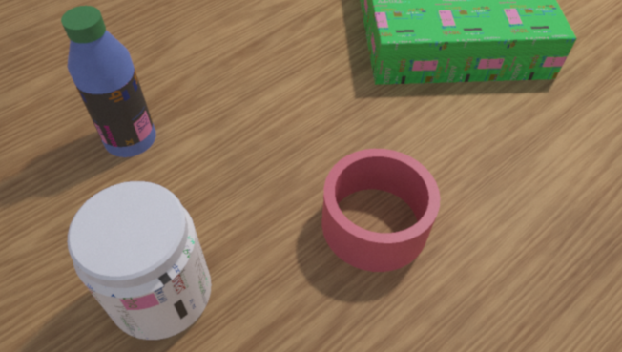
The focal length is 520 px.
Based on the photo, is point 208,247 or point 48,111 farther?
point 48,111

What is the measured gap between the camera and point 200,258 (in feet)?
1.216

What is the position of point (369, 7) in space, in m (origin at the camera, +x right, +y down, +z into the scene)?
(0.065, -0.186, 0.582)

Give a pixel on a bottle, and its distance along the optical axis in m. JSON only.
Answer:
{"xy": [107, 83], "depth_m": 0.426}

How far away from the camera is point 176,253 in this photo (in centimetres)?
32.8

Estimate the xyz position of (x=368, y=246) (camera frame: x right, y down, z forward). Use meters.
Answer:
(0.044, 0.054, 0.398)

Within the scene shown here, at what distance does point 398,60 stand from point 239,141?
182mm

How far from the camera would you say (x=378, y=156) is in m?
0.442

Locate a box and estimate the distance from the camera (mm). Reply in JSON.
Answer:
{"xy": [462, 25], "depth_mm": 538}

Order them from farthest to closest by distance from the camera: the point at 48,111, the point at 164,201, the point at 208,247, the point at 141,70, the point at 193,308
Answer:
1. the point at 141,70
2. the point at 48,111
3. the point at 208,247
4. the point at 193,308
5. the point at 164,201

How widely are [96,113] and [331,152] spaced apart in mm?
216

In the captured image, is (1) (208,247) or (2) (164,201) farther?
(1) (208,247)

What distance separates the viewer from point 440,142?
1.691 feet

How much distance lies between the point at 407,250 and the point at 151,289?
0.645 feet

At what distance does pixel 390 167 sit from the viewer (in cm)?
45.0

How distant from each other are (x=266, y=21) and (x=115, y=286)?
0.406 meters

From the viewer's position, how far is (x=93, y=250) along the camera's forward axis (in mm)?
321

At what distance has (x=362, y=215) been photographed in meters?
0.463

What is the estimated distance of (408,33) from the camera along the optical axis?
0.529m

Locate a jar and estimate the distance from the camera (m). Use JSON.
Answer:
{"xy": [140, 258], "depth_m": 0.318}
